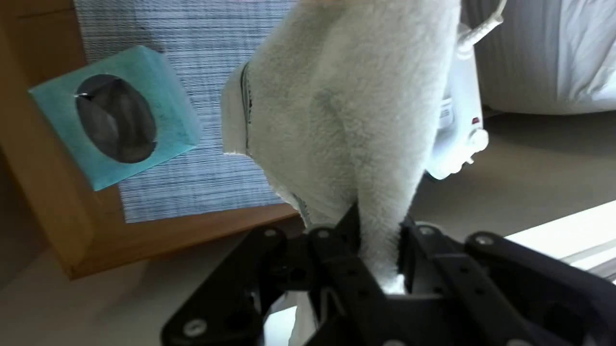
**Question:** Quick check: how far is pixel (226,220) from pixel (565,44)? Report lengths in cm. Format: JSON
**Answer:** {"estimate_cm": 68.0}

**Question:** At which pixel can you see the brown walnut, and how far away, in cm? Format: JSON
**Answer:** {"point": null, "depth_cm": null}

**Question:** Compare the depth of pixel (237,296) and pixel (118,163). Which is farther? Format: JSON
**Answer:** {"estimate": "pixel (118,163)"}

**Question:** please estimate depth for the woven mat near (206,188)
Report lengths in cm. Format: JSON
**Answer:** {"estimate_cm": 51.9}

